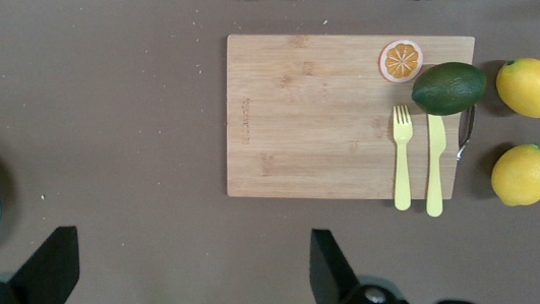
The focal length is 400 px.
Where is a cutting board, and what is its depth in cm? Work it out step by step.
Location: (310, 101)
Opposite edges: (227, 116), (425, 116)
Span in pixels = 425 - 227 = 198 px
Real span: about 27.6 cm
Distance = focal length * real span / span in pixels = 400 * 27.6 / 198 = 55.8 cm
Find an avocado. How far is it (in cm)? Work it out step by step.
Location: (448, 87)
Opposite edges: (448, 62), (448, 114)
Span in pixels = 114 - 62 = 52 px
Real span: about 6.4 cm
Distance = focal length * real span / span in pixels = 400 * 6.4 / 52 = 49.2 cm
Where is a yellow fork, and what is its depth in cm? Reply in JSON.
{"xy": [403, 131], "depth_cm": 53.9}
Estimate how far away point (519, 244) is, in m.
0.592
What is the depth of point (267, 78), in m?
0.542
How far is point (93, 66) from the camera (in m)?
0.566
